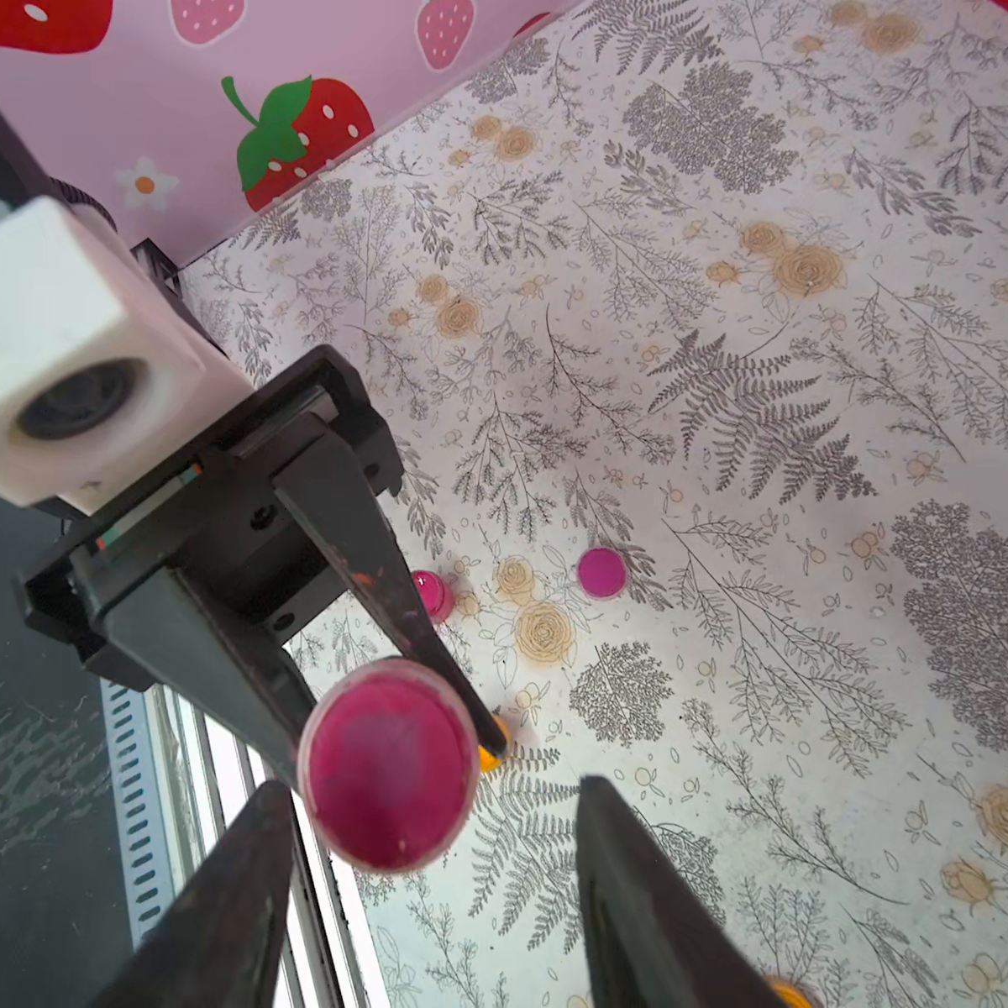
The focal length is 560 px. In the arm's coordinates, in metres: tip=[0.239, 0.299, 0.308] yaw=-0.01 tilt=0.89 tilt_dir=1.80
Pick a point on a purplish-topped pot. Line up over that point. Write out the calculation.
Purplish-topped pot: pixel (601, 572)
Spot straight below the gripper: (432, 817)
Gap right in the image ≈ 0.037 m
Gap up in the image ≈ 0.111 m
Image right, in the arm's axes = (cos(yaw), sin(yaw)) = (cos(-0.01), sin(-0.01)) = (1.000, -0.010)
Image up, in the arm's axes = (-sin(yaw), cos(yaw)) = (0.010, 1.000)
Move = gap right × image right + gap up × image up = 0.037 × (1.000, -0.010) + 0.111 × (0.010, 1.000) = (0.038, 0.111) m
Goal = tip + move = (0.239, 0.299) + (0.038, 0.111) = (0.277, 0.410) m
Length of the move = √(0.038² + 0.111²) = 0.117 m
Lined up before moving (within 0.02 m)? 0.117 ≥ 0.02, so no
